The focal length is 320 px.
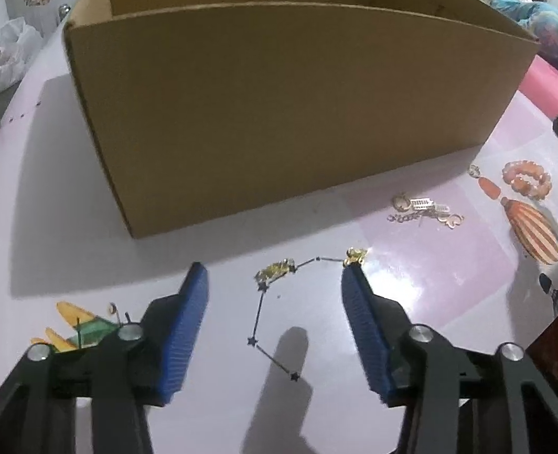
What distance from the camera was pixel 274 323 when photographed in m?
0.143

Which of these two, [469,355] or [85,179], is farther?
[85,179]

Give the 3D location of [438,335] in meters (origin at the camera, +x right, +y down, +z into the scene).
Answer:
(0.043, 0.030, 0.077)

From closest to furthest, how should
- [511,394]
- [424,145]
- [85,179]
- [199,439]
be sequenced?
[511,394] → [199,439] → [85,179] → [424,145]

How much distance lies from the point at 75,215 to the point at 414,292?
193 millimetres

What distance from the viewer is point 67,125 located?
0.199 m

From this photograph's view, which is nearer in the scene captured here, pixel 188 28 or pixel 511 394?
pixel 511 394

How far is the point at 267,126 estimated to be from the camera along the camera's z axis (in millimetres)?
128

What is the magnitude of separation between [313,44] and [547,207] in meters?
0.256

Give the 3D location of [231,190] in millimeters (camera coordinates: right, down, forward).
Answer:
(-23, -18, 156)

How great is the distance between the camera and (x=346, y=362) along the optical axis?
0.135 meters

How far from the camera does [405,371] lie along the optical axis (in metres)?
0.070

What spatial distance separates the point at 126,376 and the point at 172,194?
0.305 ft

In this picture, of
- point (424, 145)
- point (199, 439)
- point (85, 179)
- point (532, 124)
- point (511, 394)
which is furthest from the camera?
point (532, 124)

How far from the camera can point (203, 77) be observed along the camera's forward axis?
0.320 feet

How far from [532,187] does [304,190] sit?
0.707 feet

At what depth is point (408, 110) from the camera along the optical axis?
0.158 metres

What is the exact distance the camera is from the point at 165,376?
69mm

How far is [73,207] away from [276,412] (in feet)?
0.505

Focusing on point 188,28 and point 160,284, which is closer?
point 188,28

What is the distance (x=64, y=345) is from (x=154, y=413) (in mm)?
53

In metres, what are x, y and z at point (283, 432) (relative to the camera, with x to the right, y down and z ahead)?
(0.003, 0.086, 0.115)

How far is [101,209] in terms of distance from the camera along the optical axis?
0.164m
